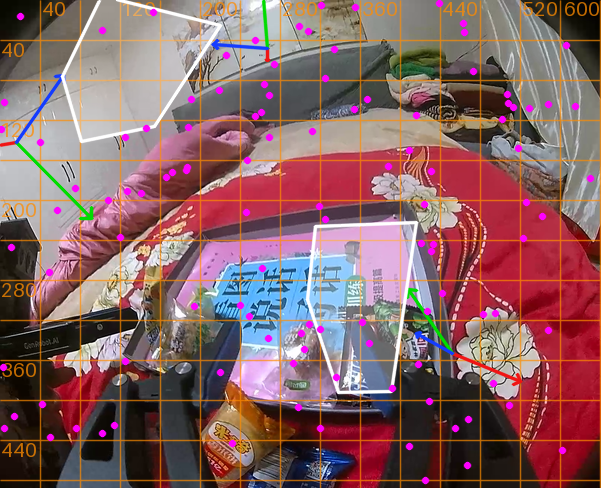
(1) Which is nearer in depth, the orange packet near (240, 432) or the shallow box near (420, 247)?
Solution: the orange packet
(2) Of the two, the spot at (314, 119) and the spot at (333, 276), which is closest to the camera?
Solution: the spot at (333, 276)
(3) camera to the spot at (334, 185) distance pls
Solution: about 40.3 cm
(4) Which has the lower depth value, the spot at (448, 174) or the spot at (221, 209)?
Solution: the spot at (448, 174)
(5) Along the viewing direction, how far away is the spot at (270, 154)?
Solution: about 81.6 cm
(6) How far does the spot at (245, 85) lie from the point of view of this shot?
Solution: about 158.0 cm
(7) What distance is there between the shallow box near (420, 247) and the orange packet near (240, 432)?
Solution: about 21.1 cm
